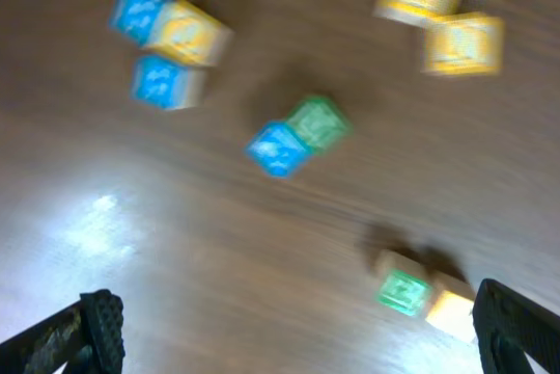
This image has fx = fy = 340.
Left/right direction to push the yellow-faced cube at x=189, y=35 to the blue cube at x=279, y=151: right.
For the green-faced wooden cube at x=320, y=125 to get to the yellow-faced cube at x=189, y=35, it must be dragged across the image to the left.
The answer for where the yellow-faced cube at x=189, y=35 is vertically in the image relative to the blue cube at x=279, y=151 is up.
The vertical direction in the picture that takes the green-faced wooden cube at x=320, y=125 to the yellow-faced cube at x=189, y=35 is up.
